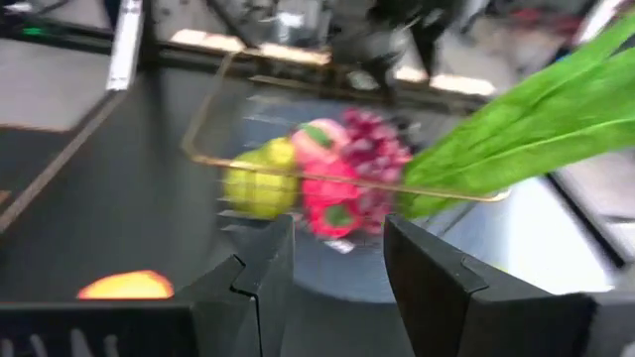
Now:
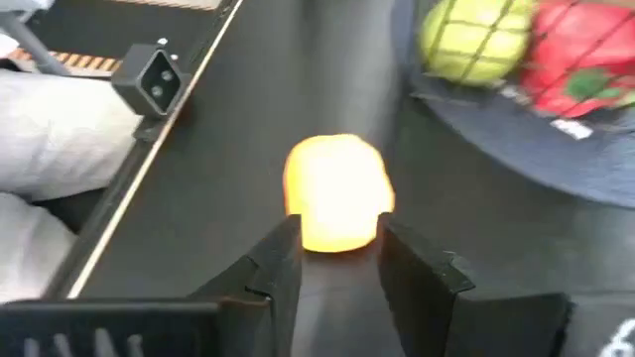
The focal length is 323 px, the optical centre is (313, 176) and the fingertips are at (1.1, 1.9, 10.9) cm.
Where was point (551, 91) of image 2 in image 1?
[318, 220]
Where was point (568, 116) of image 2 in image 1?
[334, 237]
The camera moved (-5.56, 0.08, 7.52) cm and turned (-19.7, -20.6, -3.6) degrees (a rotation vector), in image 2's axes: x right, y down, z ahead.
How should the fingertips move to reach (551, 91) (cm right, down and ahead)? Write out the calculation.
Match in image 1: (318, 220)
Lens distortion: small
With the camera's turn undone = (318, 220) rotated by (19.7, 20.6, 3.6) degrees = (443, 110)
Shift in x = 443 - 551 = -108 px
Pixels from centre = 443 - 313 = 130 px
Depth = (focal length · move right - pixels from centre · move ahead) / shift = (323 · (-5.56) - 130 · 7.52) / (-108) = (-1795.88 - 977.6) / (-108) = -2773.48 / (-108) = 25.7 cm
Right of the camera ≈ 19.2 cm
Down from the camera ≈ -6.8 cm
From the fingertips = (right, down, depth) - fingertips = (19.2, -6.8, 25.7) - (1.1, 1.9, 10.9) = (18.1, -8.7, 14.8) cm
Between the fingers? no
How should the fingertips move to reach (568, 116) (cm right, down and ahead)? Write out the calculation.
Match in image 1: (334, 237)
Lens distortion: small
With the camera's turn undone = (334, 237) rotated by (19.7, 20.6, 3.6) degrees = (459, 129)
Shift in x = 459 - 568 = -109 px
Pixels from centre = 459 - 313 = 146 px
Depth = (focal length · move right - pixels from centre · move ahead) / shift = (323 · (-5.56) - 146 · 7.52) / (-109) = (-1795.88 - 1097.92) / (-109) = -2893.8 / (-109) = 26.5 cm
Right of the camera ≈ 21.2 cm
Down from the camera ≈ -5.0 cm
From the fingertips = (right, down, depth) - fingertips = (21.2, -5.0, 26.5) - (1.1, 1.9, 10.9) = (20.1, -6.9, 15.6) cm
Between the fingers? no
